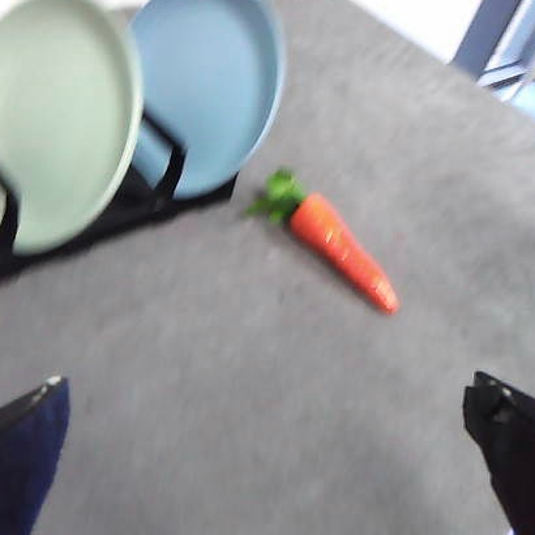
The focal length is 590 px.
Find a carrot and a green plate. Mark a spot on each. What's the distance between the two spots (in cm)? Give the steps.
Carrot: at (308, 214), depth: about 56.6 cm
Green plate: at (50, 91), depth: about 48.7 cm
Difference across the image: about 23.5 cm
Depth difference = 56.6 - 48.7 = 7.9 cm
Straight-line distance = sqrt(difference across the image^2 + depth difference^2) = sqrt(23.5^2 + 7.9^2) = 24.8 cm
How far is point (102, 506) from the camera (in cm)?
36.5
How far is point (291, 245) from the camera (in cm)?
57.8
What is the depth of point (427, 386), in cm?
49.6
